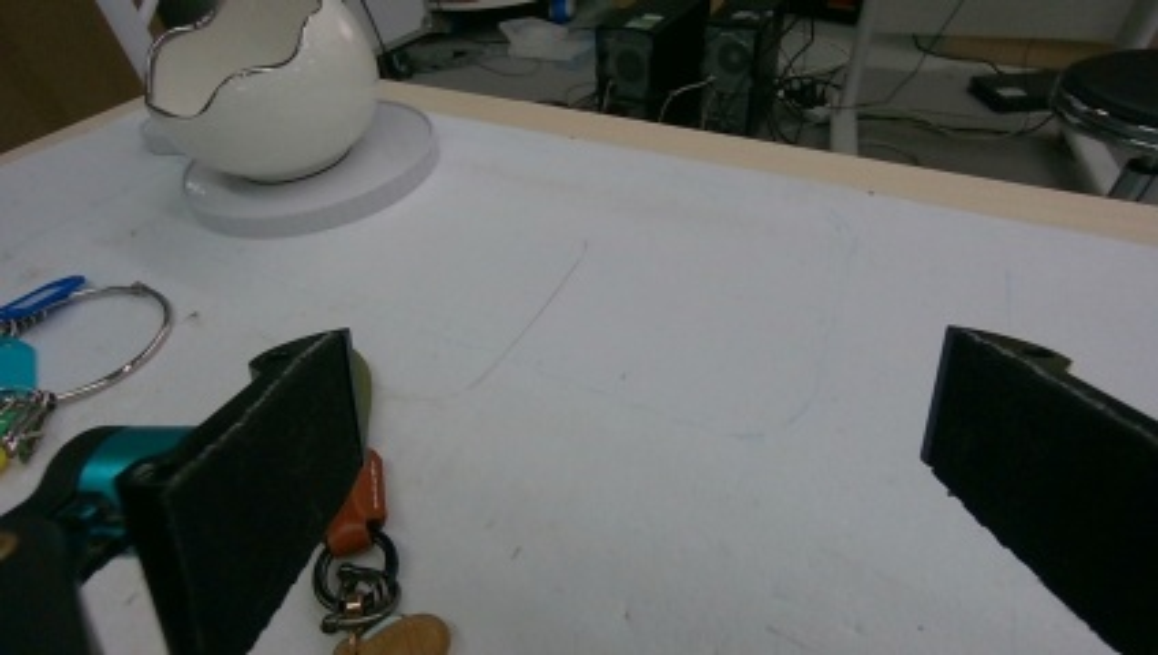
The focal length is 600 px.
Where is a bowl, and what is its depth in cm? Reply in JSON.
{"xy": [263, 75], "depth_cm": 31.1}
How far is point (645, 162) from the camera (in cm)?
38.9
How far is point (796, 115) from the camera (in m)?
1.773
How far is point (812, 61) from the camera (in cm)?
199.1
